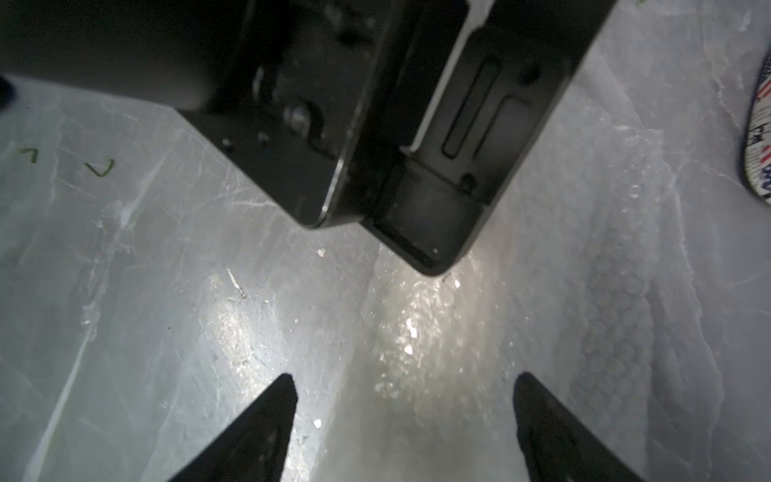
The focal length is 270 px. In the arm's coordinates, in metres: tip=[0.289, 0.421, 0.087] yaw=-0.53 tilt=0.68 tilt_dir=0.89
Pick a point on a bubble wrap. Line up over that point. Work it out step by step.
Bubble wrap: at (539, 305)
Where the gripper would land: (382, 349)
Offset right in the image ≈ 0.104 m
Offset up in the image ≈ 0.025 m
Image right, in the arm's axes = (cos(yaw), sin(yaw)) = (cos(-0.53), sin(-0.53)) = (0.863, -0.506)
Image up, in the arm's axes = (-sin(yaw), cos(yaw)) = (0.506, 0.863)
Move = offset right · image right + offset up · image up = 0.104 · (0.863, -0.506) + 0.025 · (0.506, 0.863) = (0.102, -0.031) m
Target = tip + move = (0.289, 0.421) + (0.102, -0.031) = (0.391, 0.390) m
Length of the move = √(0.102² + (-0.031)²) = 0.107 m
Lined up before the move (within 0.02 m)? 0.107 ≥ 0.02, so no
